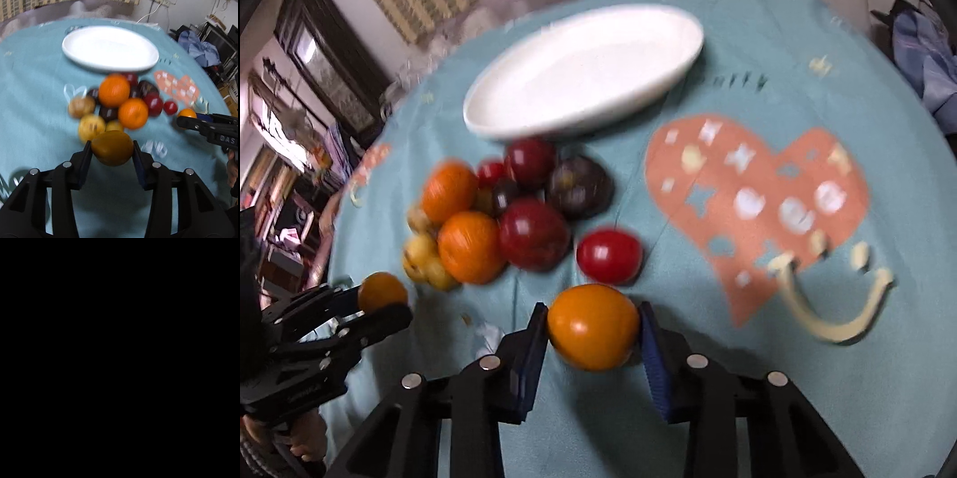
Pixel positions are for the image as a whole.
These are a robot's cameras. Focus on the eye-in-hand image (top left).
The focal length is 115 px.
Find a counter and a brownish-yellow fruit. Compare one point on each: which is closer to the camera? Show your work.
Counter: pixel (24, 114), depth ~ 16.0 cm
Brownish-yellow fruit: pixel (112, 147), depth ~ 10.2 cm
Comparison: 10.2 < 16.0
Answer: brownish-yellow fruit
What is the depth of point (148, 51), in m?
0.289
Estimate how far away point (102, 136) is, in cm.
11.1
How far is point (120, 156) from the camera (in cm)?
10.1
